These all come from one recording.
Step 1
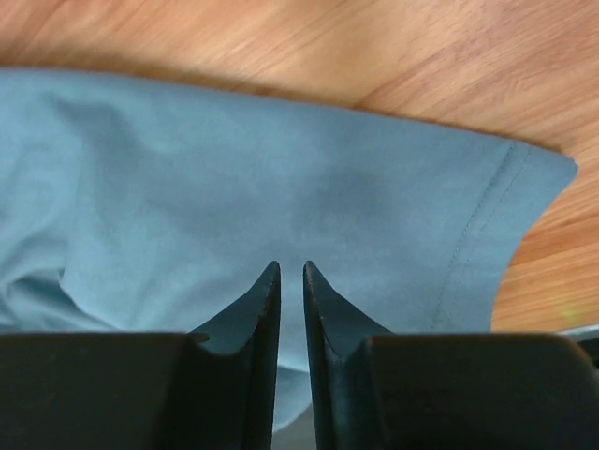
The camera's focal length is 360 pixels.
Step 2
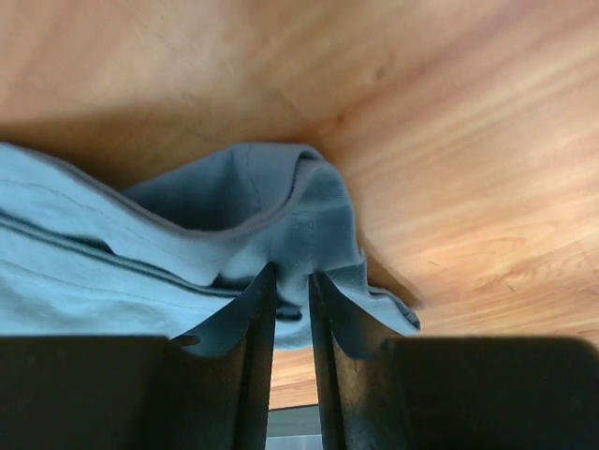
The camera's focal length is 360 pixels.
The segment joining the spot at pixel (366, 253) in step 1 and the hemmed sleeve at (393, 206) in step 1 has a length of 3 centimetres.
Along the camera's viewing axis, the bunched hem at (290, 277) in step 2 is 14 centimetres out.
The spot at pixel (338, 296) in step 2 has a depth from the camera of 11 centimetres.
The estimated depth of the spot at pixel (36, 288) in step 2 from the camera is 16 centimetres.
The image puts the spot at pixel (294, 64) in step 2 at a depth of 8 centimetres.
